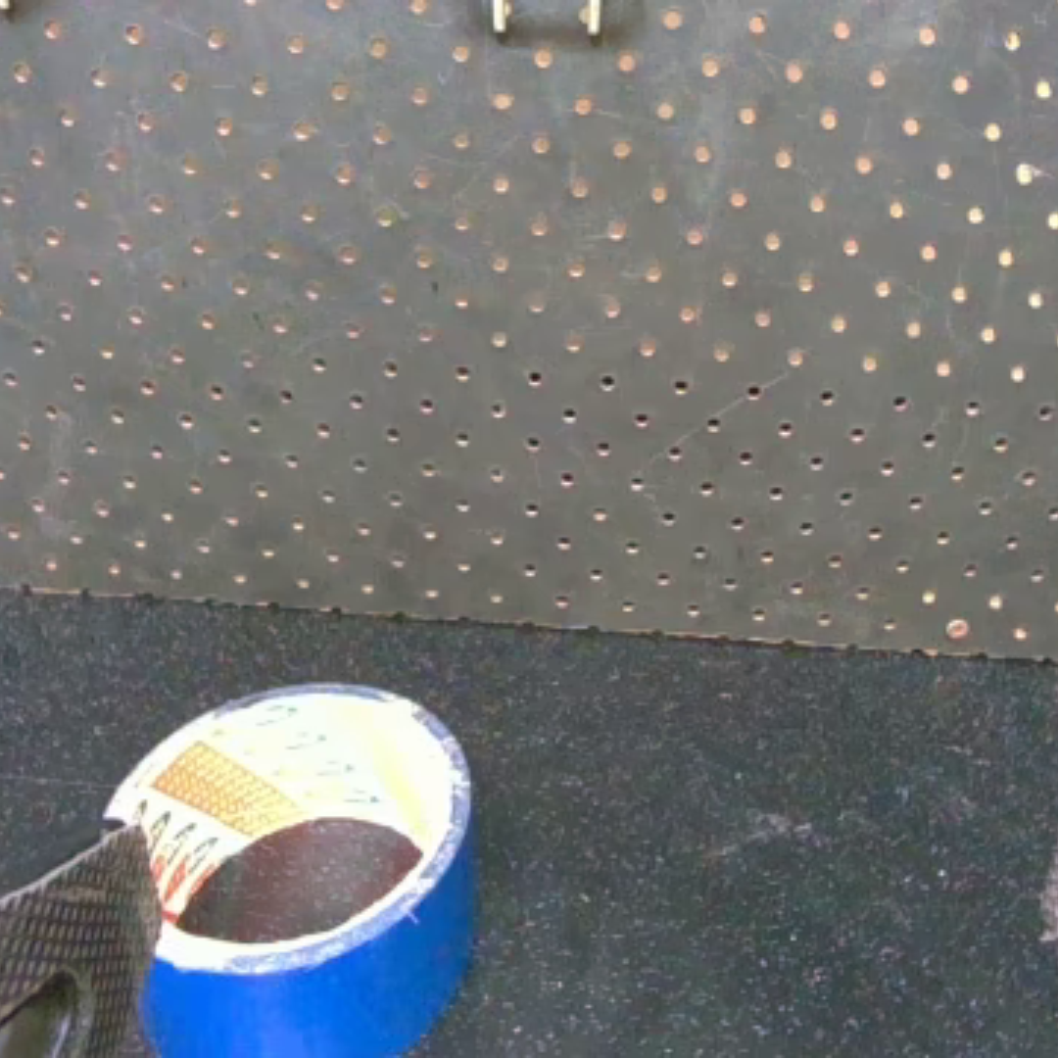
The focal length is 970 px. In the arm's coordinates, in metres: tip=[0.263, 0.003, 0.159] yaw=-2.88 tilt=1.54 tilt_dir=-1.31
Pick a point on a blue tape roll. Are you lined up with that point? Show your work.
Blue tape roll: at (336, 994)
Where the gripper would land, going straight down: below the picture
Error right in the picture ≈ -0.053 m
Error up in the picture ≈ 0.058 m
Picture right, in the arm's axes = (cos(yaw), sin(yaw)) = (cos(-2.88), sin(-2.88)) = (-0.966, -0.259)
Picture up, in the arm's axes = (-sin(yaw), cos(yaw)) = (0.259, -0.966)
Move = error right × picture right + error up × picture up = -0.053 × (-0.966, -0.259) + 0.058 × (0.259, -0.966) = (0.066, -0.042) m
Goal = tip + move = (0.263, 0.003) + (0.066, -0.042) = (0.329, -0.039) m
Length of the move = √(0.066² + (-0.042)²) = 0.078 m
Lined up (within 0.02 m)? 0.078 ≥ 0.02, so no
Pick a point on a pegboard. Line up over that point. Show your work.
Pegboard: at (912, 324)
Where the gripper would land, going straight down: below the picture
Error right in the picture ≈ 0.100 m
Error up in the picture ≈ 0.252 m
Picture right, in the arm's axes = (cos(yaw), sin(yaw)) = (cos(-2.88), sin(-2.88)) = (-0.966, -0.259)
Picture up, in the arm's axes = (-sin(yaw), cos(yaw)) = (0.259, -0.966)
Move = error right × picture right + error up × picture up = 0.100 × (-0.966, -0.259) + 0.252 × (0.259, -0.966) = (-0.031, -0.269) m
Goal = tip + move = (0.263, 0.003) + (-0.031, -0.269) = (0.232, -0.266) m
Length of the move = √((-0.031)² + (-0.269)²) = 0.271 m
Lined up already (within 0.02 m)? 0.271 ≥ 0.02, so no
